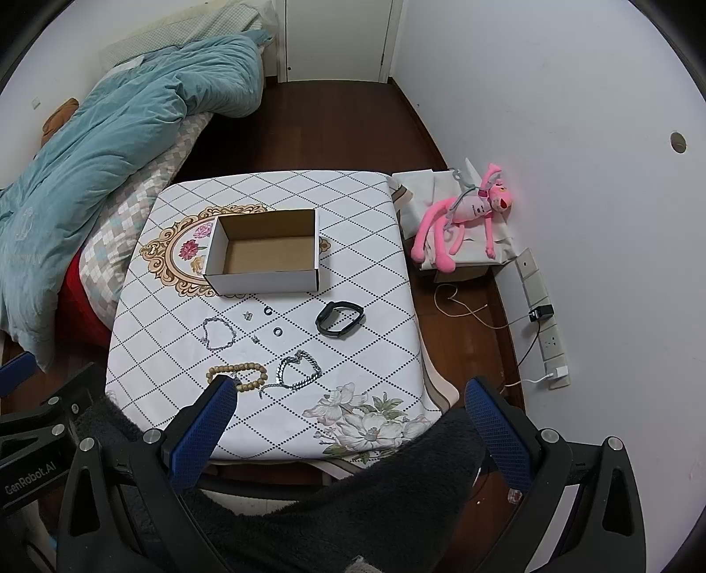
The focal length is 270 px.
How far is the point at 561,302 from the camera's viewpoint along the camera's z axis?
59.9 cm

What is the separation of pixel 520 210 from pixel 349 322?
0.707 metres

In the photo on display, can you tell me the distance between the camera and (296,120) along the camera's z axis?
1.414 metres

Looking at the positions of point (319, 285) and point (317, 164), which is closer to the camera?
point (319, 285)

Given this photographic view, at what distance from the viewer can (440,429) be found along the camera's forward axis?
37.1 centimetres

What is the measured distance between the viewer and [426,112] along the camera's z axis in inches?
52.02

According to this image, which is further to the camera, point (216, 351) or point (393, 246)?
point (393, 246)

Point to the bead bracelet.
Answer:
(247, 373)

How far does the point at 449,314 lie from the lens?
94.8 centimetres

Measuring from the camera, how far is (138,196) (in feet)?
1.641

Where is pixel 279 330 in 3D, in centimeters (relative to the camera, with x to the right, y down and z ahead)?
(-11.3, 5.0, 42.1)

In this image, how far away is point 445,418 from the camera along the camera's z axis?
39.0 cm

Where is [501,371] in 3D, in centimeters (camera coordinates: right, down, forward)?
(55.4, 26.6, 86.9)

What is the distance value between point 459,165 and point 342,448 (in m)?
1.213

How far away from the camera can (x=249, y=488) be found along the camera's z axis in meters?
0.339

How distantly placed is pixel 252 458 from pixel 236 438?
38 mm

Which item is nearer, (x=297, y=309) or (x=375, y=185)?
(x=297, y=309)
